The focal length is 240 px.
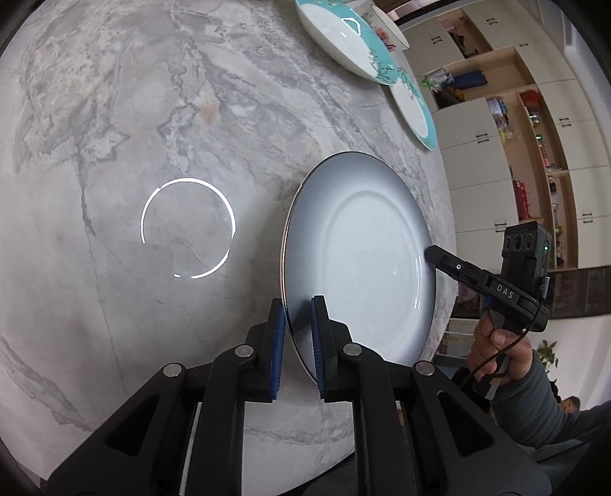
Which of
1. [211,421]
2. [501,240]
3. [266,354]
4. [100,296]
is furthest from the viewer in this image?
[501,240]

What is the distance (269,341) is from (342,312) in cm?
7.3

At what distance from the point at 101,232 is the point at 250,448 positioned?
0.634ft

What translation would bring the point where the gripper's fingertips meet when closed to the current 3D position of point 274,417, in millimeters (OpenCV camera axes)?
(-20, 102, 23)

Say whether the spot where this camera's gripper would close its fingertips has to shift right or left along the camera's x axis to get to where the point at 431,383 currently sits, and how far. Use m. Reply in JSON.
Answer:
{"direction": "right", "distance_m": 0.040}

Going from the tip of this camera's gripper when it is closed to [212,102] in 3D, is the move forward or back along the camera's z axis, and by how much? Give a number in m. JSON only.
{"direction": "forward", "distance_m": 0.027}

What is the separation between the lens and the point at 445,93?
164.0 cm

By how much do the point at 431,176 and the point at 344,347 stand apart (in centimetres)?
41.8

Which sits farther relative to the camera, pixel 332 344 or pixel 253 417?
pixel 253 417

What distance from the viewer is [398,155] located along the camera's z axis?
0.308m

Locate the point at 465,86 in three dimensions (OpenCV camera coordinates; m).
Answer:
(1.629, -1.599, 1.461)

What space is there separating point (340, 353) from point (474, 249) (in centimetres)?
233.9

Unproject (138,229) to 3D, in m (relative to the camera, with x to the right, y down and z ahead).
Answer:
(-0.103, -0.012, 0.124)

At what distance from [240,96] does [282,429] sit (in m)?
0.287

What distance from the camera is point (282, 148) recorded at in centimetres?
18.8

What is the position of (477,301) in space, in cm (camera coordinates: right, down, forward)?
(168.2, 50.6, 173.9)

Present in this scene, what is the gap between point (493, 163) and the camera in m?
1.444

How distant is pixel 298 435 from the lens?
0.164m

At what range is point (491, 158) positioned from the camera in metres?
1.444

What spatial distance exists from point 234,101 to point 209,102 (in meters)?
0.022

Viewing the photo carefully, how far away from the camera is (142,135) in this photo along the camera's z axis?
125mm

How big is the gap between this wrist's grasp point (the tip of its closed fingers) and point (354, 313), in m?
0.041

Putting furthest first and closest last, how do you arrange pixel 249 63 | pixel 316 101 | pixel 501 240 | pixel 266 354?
pixel 501 240, pixel 316 101, pixel 249 63, pixel 266 354

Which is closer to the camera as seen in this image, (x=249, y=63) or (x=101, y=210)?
(x=101, y=210)

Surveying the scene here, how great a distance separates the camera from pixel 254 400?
6.2 centimetres

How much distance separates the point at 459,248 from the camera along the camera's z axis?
1.888m
